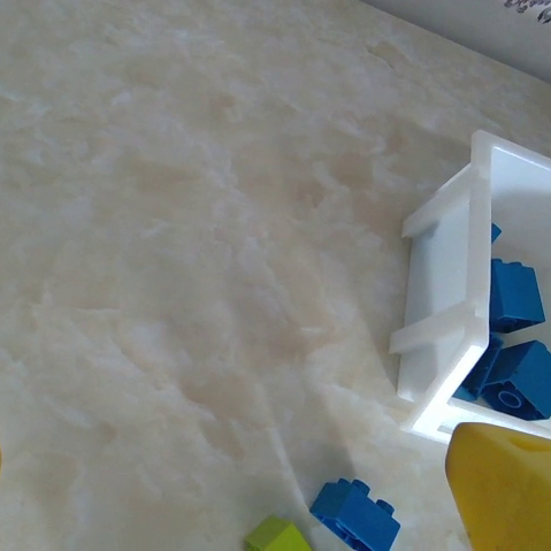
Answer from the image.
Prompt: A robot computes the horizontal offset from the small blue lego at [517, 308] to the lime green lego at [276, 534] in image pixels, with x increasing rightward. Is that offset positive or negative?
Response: Negative.

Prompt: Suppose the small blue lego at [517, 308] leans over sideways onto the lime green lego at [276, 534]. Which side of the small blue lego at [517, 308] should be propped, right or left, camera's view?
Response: Left.

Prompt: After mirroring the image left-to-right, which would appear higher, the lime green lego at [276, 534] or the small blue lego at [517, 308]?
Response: The small blue lego.

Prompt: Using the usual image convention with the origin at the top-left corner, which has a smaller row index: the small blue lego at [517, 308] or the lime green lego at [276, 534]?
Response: The small blue lego.

